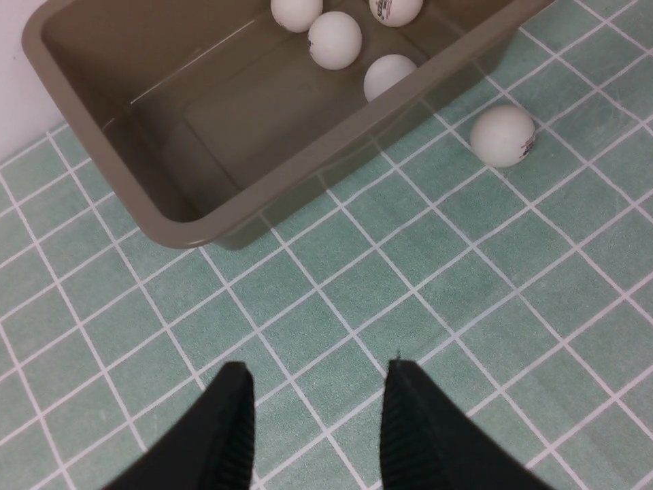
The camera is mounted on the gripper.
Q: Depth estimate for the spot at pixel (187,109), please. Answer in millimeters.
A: About 478 millimeters.
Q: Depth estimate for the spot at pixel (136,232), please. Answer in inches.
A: I'd say 17 inches.
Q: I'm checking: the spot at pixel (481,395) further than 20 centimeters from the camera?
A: yes
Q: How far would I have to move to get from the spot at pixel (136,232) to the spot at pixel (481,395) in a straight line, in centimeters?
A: approx 26 centimeters
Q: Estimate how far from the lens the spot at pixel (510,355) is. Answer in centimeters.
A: It's about 37 centimeters away.
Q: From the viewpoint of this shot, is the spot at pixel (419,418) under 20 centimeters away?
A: yes
